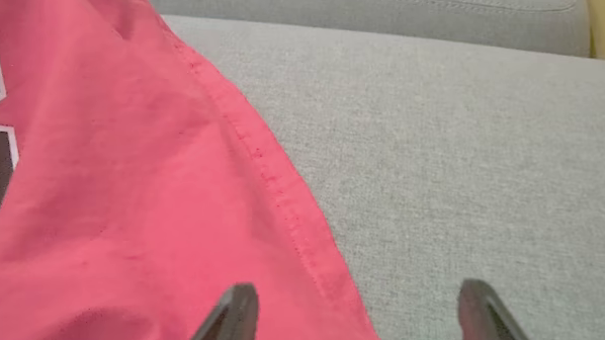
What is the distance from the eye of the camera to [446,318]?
7.28 inches

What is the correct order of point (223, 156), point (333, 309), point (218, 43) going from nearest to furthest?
point (333, 309) < point (223, 156) < point (218, 43)

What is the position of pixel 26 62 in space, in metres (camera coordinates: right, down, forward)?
(-0.123, -0.047, 0.245)

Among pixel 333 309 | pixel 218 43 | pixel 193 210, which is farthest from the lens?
pixel 218 43

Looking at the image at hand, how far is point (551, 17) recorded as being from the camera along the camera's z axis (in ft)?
1.78

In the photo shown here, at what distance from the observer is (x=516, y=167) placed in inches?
10.01

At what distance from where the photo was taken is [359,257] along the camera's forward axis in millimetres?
207

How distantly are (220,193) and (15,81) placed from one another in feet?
0.36

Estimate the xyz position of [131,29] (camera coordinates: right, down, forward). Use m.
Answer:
(-0.092, -0.074, 0.297)

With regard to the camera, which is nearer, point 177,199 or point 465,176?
point 177,199

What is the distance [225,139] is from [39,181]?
76 mm

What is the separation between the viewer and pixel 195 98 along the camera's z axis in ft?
0.81

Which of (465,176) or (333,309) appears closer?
(333,309)

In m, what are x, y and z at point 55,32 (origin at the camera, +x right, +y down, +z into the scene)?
(-0.112, -0.061, 0.250)

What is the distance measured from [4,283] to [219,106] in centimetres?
14.8

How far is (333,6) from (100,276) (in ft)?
1.49

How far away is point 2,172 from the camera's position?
0.711 ft

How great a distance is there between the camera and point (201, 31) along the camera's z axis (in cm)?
37.8

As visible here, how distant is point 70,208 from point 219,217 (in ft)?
0.17

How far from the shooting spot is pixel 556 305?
0.19m

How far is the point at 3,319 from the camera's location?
154 millimetres

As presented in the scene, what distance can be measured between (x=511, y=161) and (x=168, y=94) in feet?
0.57
